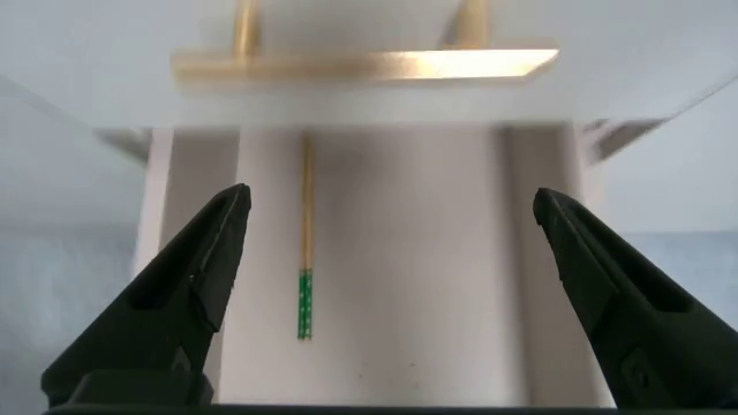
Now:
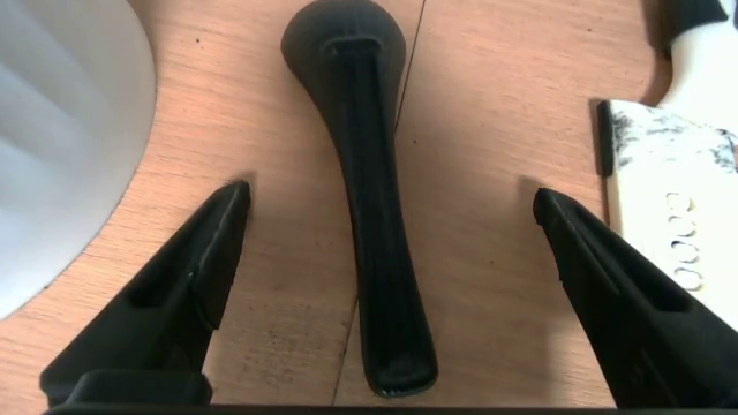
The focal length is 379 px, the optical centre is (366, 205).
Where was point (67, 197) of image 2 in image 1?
out of view
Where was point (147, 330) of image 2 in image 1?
on the gripper
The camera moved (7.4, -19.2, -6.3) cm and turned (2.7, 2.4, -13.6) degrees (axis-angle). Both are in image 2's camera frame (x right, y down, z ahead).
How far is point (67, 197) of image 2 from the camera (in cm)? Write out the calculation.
Same point in image 1: out of view, so can't triangulate
Depth by eye ≈ 11.2 cm
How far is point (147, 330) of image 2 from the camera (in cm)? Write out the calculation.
Same point in image 1: it moves with the camera, so can't triangulate
Depth by eye ≈ 7.0 cm
